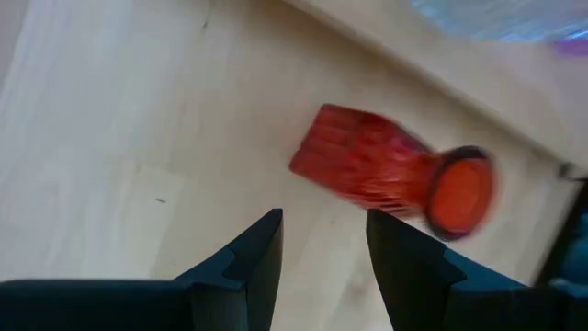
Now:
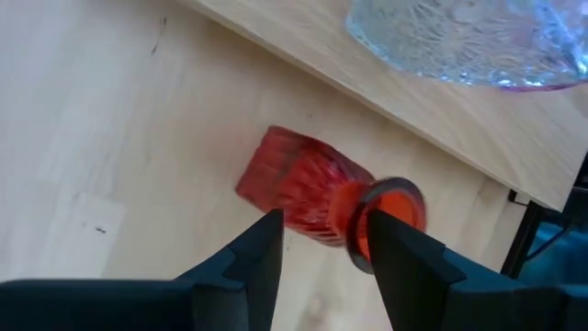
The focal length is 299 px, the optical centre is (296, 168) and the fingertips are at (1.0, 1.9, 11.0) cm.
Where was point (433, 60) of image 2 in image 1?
[494, 17]
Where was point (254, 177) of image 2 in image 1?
[311, 154]
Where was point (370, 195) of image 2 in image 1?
[441, 165]
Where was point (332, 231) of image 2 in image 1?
[398, 202]
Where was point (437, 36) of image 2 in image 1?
out of view
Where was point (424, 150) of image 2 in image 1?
[469, 123]
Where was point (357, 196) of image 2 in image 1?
[426, 167]
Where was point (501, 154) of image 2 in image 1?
[556, 124]
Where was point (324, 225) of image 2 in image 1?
[390, 196]
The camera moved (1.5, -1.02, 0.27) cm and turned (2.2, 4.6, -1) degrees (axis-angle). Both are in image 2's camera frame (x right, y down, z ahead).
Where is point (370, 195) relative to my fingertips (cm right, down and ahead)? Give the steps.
Match in image 1: (441, 165)
Lens distortion: small
Without the rotation = (441, 165) rotated by (-2.2, -4.6, 1) degrees = (412, 179)
Shift in x = 412 - 370 = 42 px
Pixels from centre = 412 - 296 = 116 px
Depth = (focal length × move right - pixels from centre × move ahead) / shift = (299 × 1.5 - 116 × 0.27) / 42 = (448.5 - 31.32) / 42 = 417.18 / 42 = 9.9 cm
Right of the camera = (x - centre x) × depth / focal length = (370 - 296) × 9.9 / 299 = 2.5 cm
Down from the camera = (y - centre y) × depth / focal length = (195 - 168) × 9.9 / 299 = 0.9 cm
From the fingertips = (right, down, depth) - fingertips = (2.5, 0.9, 9.9) - (1.0, 1.9, 11.0) = (1.5, -1.0, -1.1) cm
Would the fingertips close on that exact spot? maybe
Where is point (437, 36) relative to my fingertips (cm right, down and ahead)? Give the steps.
Match in image 1: out of view, so can't triangulate
Depth by eye ≈ 10.9 cm
Right of the camera = (x - centre x) × depth / focal length = (437 - 296) × 10.9 / 299 = 5.1 cm
Down from the camera = (y - centre y) × depth / focal length = (36 - 168) × 10.9 / 299 = -4.8 cm
From the fingertips = (right, down, depth) - fingertips = (5.1, -4.8, 10.9) - (1.0, 1.9, 11.0) = (4.1, -6.7, -0.1) cm
Would the fingertips close on that exact spot? no
